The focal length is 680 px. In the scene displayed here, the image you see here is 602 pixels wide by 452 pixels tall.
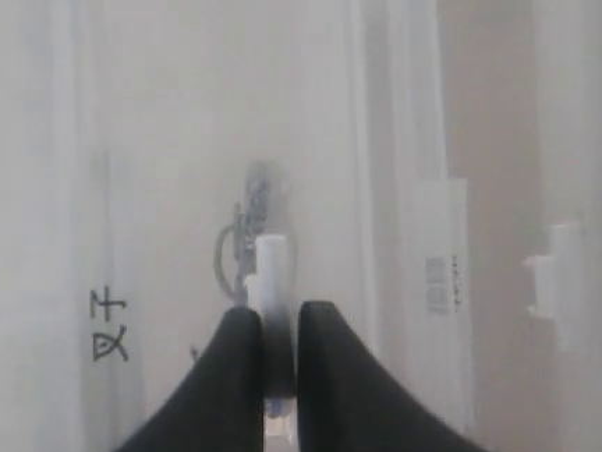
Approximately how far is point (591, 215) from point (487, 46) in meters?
0.053

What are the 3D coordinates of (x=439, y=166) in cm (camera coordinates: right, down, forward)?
(3.7, -1.6, 18.5)

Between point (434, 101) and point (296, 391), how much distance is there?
0.117 metres

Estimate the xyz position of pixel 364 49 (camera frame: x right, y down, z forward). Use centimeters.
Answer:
(1.7, -4.8, 18.6)

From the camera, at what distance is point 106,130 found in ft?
0.548

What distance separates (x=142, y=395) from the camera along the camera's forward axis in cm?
16.5

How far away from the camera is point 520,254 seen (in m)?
0.187

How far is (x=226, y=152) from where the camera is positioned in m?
0.177

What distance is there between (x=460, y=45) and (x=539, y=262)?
2.45 inches

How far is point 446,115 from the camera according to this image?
0.613 ft

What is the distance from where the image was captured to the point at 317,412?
0.291ft

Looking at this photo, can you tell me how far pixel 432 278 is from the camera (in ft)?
0.598

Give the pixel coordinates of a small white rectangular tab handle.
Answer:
(271, 261)

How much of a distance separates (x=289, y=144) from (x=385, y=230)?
0.112 feet

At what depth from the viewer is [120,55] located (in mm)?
168

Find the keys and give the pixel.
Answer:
(243,226)
